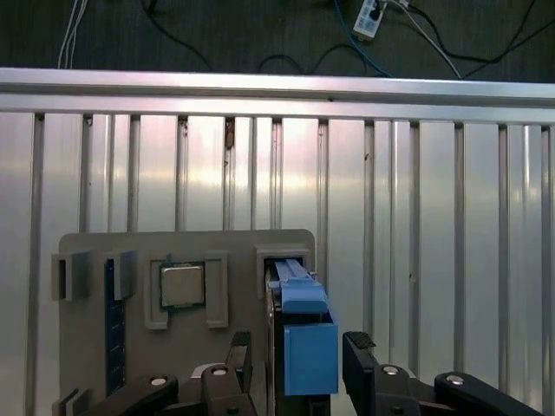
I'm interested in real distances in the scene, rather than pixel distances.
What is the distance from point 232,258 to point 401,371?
0.185 m

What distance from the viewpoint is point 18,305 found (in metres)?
0.279

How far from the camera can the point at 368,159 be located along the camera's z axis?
300 mm

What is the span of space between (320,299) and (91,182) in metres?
0.240

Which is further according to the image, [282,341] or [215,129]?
[215,129]

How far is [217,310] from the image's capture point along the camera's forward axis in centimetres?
27.0

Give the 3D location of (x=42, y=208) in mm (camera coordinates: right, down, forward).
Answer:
(-196, -4, 285)

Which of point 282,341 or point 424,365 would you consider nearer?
point 282,341

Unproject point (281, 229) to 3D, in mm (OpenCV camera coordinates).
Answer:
(4, 13, 288)

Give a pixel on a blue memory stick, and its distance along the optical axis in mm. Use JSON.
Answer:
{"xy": [109, 329], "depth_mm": 254}

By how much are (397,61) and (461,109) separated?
0.994 metres

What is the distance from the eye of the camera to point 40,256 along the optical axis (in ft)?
0.926

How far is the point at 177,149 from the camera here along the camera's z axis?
0.290m

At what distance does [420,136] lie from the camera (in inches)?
11.73

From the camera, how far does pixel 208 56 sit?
1.133 metres

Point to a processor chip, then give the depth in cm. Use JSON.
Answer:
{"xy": [183, 285], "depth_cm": 26.9}

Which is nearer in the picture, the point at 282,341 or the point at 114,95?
the point at 282,341

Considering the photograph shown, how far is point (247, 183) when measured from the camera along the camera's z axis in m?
0.290

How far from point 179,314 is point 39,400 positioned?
13.6 cm
